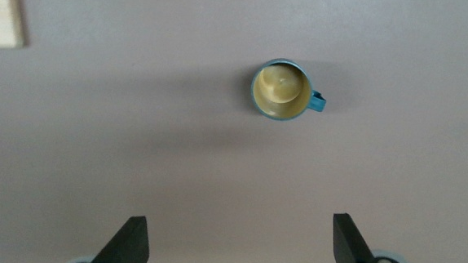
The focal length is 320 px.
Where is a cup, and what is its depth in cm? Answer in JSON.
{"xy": [281, 90], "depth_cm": 51.8}
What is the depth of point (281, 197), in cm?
56.4
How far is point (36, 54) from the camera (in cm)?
53.3
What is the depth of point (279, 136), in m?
0.540
